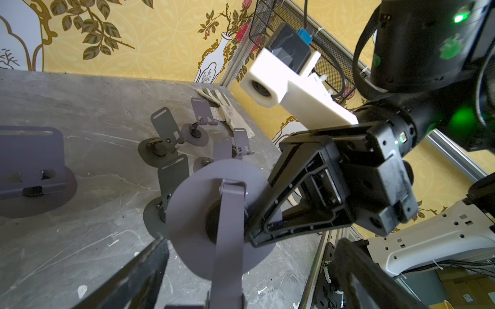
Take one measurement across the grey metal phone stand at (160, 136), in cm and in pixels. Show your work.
True size ~ 10.1 cm
Endpoints: (138, 149), (178, 127)
Apparent size = sqrt((178 - 138)**2 + (149 - 127)**2) = 46 px
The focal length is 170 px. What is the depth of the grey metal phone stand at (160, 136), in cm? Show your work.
Depth = focal length * true size / apparent size = 170 * 10.1 / 46 = 37.3 cm
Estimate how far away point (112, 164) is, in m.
0.335
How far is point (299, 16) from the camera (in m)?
0.605
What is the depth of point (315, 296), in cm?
40.3
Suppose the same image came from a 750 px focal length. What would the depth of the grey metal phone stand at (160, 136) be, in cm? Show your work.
Depth = focal length * true size / apparent size = 750 * 10.1 / 46 = 164.7 cm
